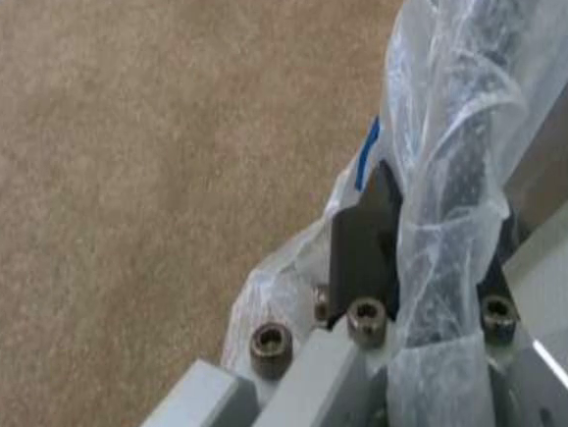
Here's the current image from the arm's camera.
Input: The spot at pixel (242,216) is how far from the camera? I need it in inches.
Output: The depth is 17.2 in.
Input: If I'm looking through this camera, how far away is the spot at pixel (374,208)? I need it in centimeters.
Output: The spot at pixel (374,208) sits about 12.3 cm away.
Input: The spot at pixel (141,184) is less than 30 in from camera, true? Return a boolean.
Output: True
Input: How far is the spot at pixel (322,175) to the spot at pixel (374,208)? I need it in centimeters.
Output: approx 33.6 cm
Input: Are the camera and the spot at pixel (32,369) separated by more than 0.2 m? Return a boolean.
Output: True
